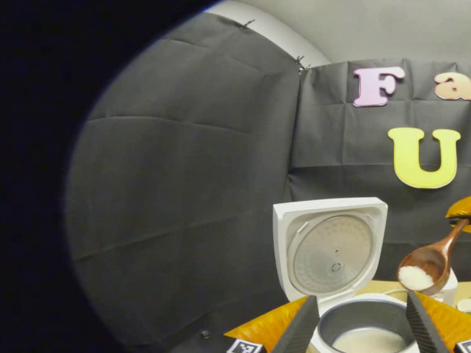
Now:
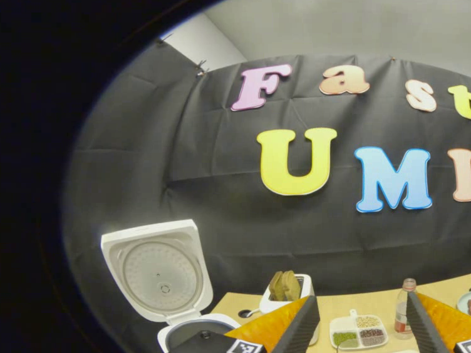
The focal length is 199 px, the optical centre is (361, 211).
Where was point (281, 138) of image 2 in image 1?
[411, 136]
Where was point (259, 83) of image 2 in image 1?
[377, 83]
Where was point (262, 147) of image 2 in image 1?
[394, 142]
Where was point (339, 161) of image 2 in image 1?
[462, 160]
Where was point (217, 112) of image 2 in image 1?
[339, 107]
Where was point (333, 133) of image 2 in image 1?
[457, 134]
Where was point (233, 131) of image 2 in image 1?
[360, 125]
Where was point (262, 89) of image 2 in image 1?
[381, 88]
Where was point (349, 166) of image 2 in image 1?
[470, 165]
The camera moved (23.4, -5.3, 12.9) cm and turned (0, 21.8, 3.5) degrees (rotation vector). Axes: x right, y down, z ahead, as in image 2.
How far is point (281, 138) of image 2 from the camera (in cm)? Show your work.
Match in image 1: (411, 136)
Lens distortion: too large to triangulate
Estimated depth ~ 80.4 cm
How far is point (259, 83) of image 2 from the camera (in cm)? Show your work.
Match in image 1: (377, 83)
Lens distortion: too large to triangulate
Estimated depth ~ 74.3 cm
